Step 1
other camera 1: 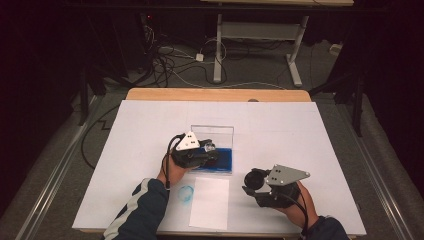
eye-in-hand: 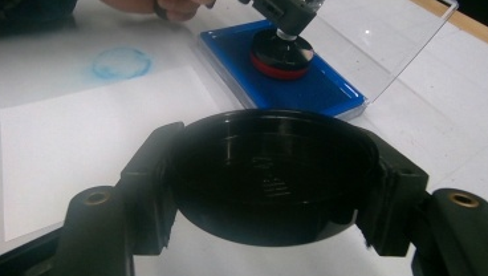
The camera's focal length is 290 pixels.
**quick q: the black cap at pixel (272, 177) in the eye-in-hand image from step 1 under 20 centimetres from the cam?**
Yes.

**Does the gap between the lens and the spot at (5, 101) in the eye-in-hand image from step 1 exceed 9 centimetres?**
Yes.

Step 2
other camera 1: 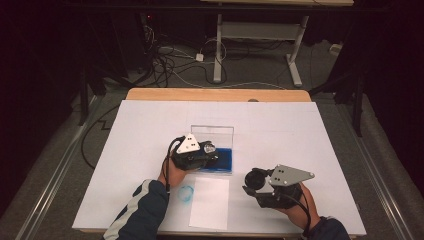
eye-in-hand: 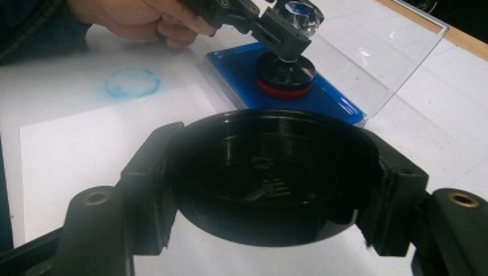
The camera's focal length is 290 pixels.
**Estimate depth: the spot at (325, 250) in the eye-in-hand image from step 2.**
17.8 centimetres.

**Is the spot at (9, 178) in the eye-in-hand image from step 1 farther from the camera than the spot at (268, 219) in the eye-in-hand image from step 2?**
Yes.

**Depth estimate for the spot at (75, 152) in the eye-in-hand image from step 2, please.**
20.5 centimetres.

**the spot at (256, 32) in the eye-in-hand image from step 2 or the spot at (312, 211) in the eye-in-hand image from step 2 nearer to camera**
The spot at (312, 211) in the eye-in-hand image from step 2.

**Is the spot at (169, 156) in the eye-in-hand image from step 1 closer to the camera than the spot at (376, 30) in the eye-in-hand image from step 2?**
Yes.

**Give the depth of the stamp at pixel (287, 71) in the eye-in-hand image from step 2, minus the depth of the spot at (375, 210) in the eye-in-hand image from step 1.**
15.9 centimetres.

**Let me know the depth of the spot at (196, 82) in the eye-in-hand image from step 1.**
24.1 centimetres.

